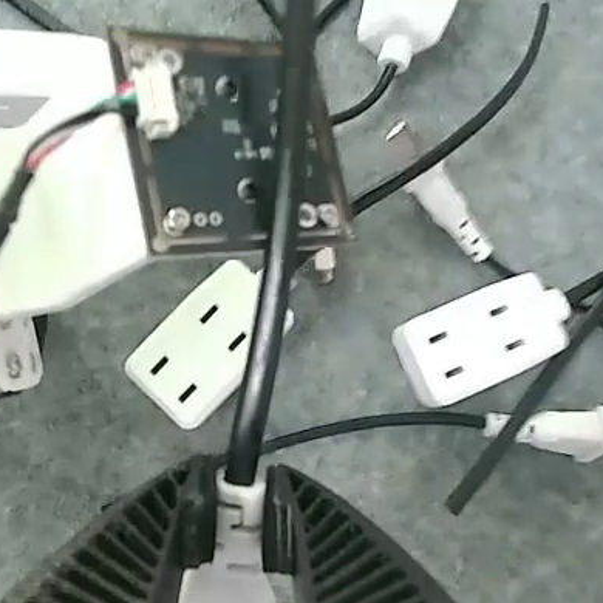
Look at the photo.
gripper aperture needed for the longer white outlet block at [486, 342] (centimeters)? Roughly 3.0 cm.
Guess the length of the longer white outlet block at [486, 342]. (in centimeters) Roughly 5.6 cm.
The loose white two-prong plug at [569, 432] — depth (centimeters)? Roughly 22.3 cm.
how far apart the small white outlet block at [206, 345] and the loose white two-prong plug at [569, 432]
(in centimeters) Roughly 11.8 cm.
